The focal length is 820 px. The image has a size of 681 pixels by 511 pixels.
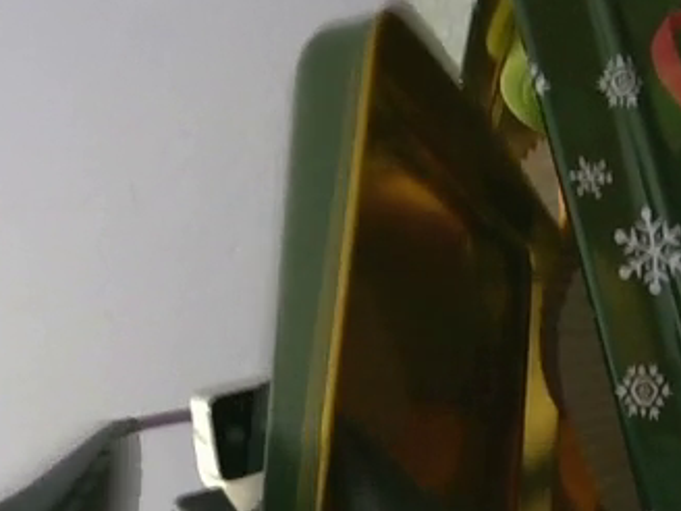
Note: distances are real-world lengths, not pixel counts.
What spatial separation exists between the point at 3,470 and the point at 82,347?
13.5 centimetres

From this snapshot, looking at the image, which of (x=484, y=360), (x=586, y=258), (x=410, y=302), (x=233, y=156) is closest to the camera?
(x=586, y=258)

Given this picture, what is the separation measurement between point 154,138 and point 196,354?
18.6 cm

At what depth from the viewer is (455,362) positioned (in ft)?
0.584

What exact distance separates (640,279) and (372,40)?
5.4 centimetres

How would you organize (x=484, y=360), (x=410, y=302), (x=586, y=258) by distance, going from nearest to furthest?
(x=586, y=258), (x=410, y=302), (x=484, y=360)

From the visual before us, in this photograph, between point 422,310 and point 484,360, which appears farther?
point 484,360

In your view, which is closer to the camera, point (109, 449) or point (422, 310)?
point (109, 449)

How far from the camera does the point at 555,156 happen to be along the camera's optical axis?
0.119m

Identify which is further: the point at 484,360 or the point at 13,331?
the point at 13,331

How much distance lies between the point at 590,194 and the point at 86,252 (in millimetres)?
626

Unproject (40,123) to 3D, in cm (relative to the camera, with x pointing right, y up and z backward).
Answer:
(-25.7, 11.3, -69.1)

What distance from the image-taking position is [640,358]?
0.112 metres

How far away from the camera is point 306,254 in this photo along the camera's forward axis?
12.5 centimetres

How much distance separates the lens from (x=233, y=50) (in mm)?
690

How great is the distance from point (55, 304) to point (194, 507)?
1.382ft

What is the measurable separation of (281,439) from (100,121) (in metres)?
0.621

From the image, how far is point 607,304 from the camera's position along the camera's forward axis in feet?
0.374

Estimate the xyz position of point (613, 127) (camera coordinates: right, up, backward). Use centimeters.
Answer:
(3.7, 1.7, -11.8)

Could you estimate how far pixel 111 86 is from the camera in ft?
2.267

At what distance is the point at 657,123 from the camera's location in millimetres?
118

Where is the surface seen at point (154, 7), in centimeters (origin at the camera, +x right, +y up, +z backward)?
(-15.6, 20.6, -69.1)

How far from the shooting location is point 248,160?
0.688m
